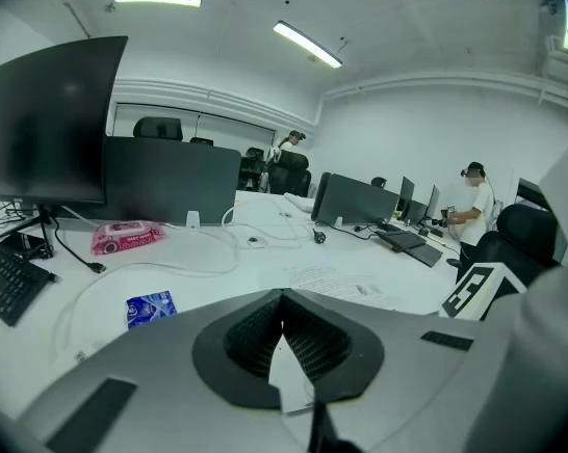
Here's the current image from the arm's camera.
**Question:** Farther one, the point at x=256, y=91 or the book at x=339, y=283?
A: the point at x=256, y=91 B: the book at x=339, y=283
**Answer:** A: the point at x=256, y=91

**Question:** What distance is there between the book at x=339, y=283 and the point at x=210, y=95?
A: 3.3 m B: 8.8 m C: 5.4 m
**Answer:** A: 3.3 m

**Question:** distance camera the point at x=230, y=76
A: 0.9 m B: 2.0 m C: 0.4 m D: 0.2 m
**Answer:** B: 2.0 m

**Question:** How much is the distance from the point at x=152, y=227 to the point at x=256, y=91?
A: 3.3 m B: 1.2 m C: 2.0 m
**Answer:** A: 3.3 m

**Question:** What's the camera depth reading for the point at x=272, y=127?
A: 3.3 m B: 2.1 m C: 1.3 m
**Answer:** A: 3.3 m

**Question:** Is the point at x=210, y=95 farther from the camera than the point at x=170, y=304, or is it the other way around?
A: the point at x=170, y=304 B: the point at x=210, y=95
**Answer:** B: the point at x=210, y=95

**Question:** Depth reading at the point at x=347, y=150?
A: 0.3 m B: 2.9 m C: 1.3 m D: 0.6 m
**Answer:** B: 2.9 m

**Question:** What depth does the camera see the point at x=152, y=227 at?
A: 0.6 m B: 0.2 m C: 1.1 m D: 0.3 m
**Answer:** D: 0.3 m

